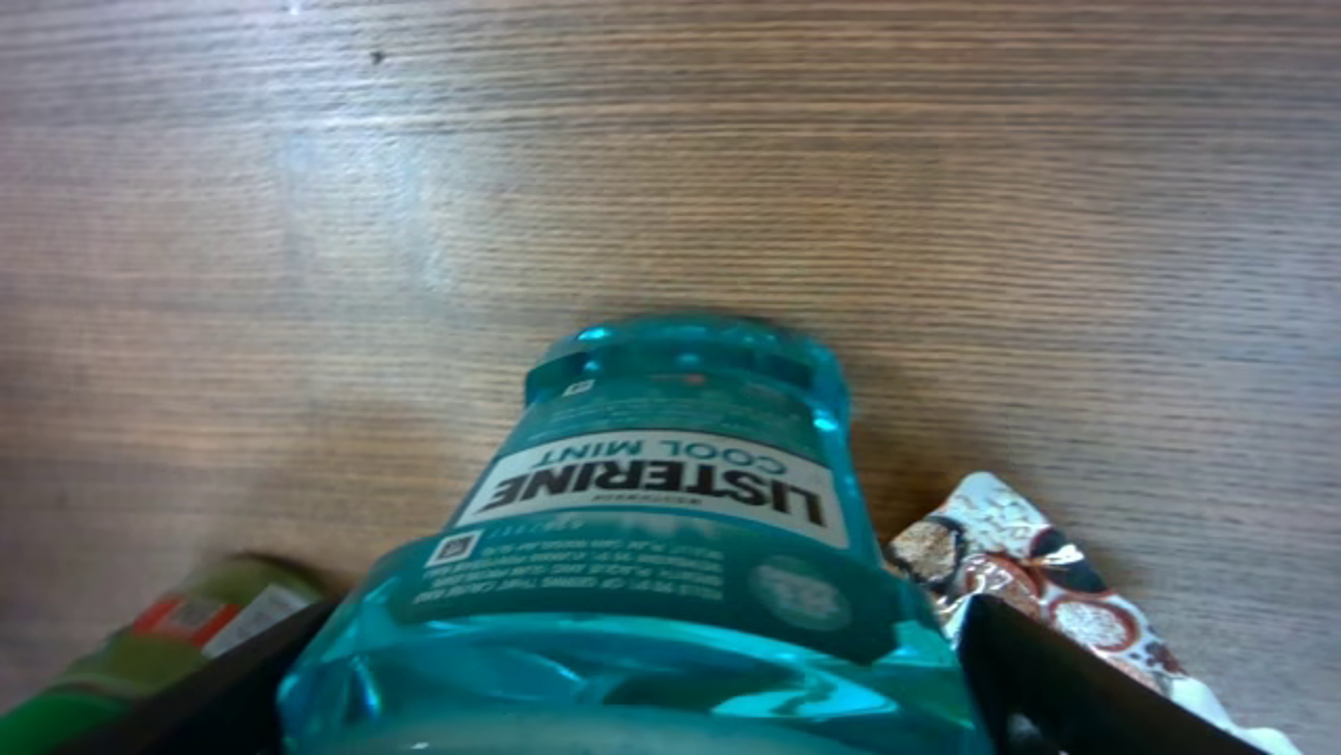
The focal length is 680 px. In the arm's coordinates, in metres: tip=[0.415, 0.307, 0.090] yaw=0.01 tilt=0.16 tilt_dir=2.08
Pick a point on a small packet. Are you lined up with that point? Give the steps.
Small packet: at (985, 546)
Going straight down, the gripper lands at: (693, 397)
Offset right in the image ≈ 0.075 m
Offset up in the image ≈ -0.029 m
Image right, in the arm's axes = (cos(yaw), sin(yaw)) = (cos(0.01), sin(0.01)) = (1.000, 0.010)
Image up, in the arm's axes = (-sin(yaw), cos(yaw)) = (-0.010, 1.000)
Move = offset right × image right + offset up × image up = 0.075 × (1.000, 0.010) + (-0.029) × (-0.010, 1.000) = (0.075, -0.028) m
New position = tip + move = (0.415, 0.307) + (0.075, -0.028) = (0.490, 0.279) m
Length of the move = √(0.075² + (-0.028)²) = 0.080 m
Lined up (within 0.02 m)? 0.080 ≥ 0.02, so no
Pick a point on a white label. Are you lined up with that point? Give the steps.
White label: at (686, 472)
Going straight down, the gripper lands at: (693, 397)
Offset right in the image ≈ 0.003 m
Offset up in the image ≈ 0.024 m, ignoring height (the point only appears below the landing spot because of the viewpoint)
Image right, in the arm's axes = (cos(yaw), sin(yaw)) = (cos(0.01), sin(0.01)) = (1.000, 0.010)
Image up, in the arm's axes = (-sin(yaw), cos(yaw)) = (-0.010, 1.000)
Move = offset right × image right + offset up × image up = 0.003 × (1.000, 0.010) + 0.024 × (-0.010, 1.000) = (0.003, 0.024) m
New position = tip + move = (0.415, 0.307) + (0.003, 0.024) = (0.418, 0.331) m
Length of the move = √(0.003² + 0.024²) = 0.024 m
Lined up (within 0.02 m)? 0.024 ≥ 0.02, so no
